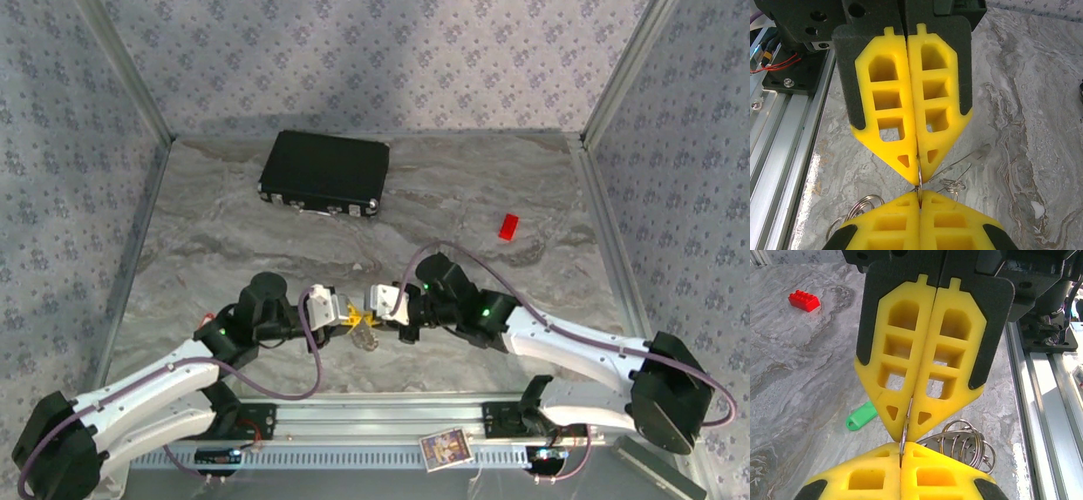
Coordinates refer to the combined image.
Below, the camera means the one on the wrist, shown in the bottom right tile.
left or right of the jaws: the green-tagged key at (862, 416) left
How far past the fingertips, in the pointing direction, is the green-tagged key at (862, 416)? approx. 6.4in
